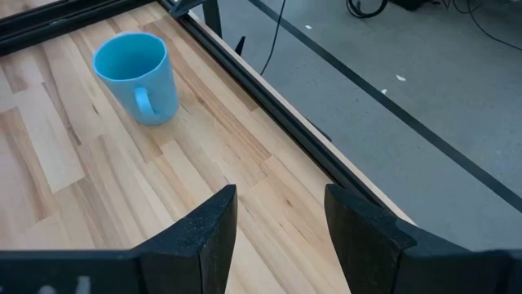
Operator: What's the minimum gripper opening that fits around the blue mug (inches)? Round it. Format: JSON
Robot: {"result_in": 3}
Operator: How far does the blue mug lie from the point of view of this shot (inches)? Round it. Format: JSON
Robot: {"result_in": 15}
